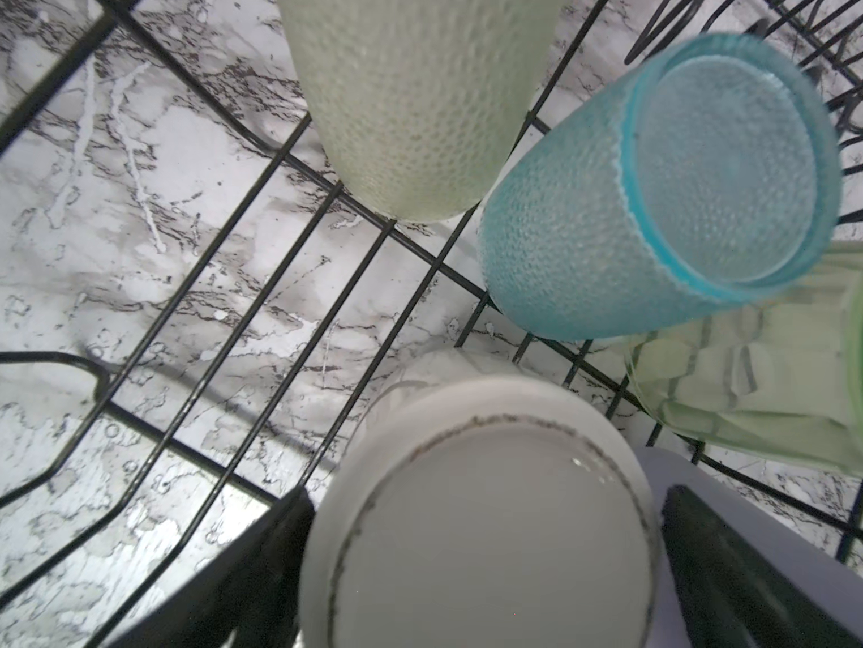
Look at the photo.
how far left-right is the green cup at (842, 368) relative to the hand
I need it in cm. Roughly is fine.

Right: 9 centimeters

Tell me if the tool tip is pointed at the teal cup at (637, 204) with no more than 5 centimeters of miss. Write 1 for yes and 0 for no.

0

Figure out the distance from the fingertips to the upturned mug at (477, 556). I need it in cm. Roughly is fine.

About 2 centimeters

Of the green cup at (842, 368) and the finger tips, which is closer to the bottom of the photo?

The finger tips

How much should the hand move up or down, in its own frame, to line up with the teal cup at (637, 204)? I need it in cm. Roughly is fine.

Up: 7 centimeters

